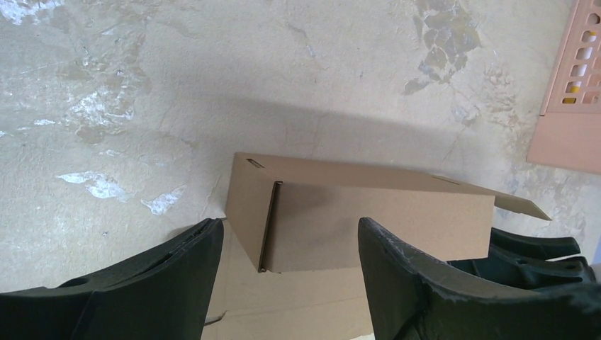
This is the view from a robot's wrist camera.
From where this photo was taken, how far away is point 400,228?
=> 6.9 inches
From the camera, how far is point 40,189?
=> 7.2 inches
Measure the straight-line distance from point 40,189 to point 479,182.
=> 16.7 inches
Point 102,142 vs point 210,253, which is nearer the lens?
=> point 210,253
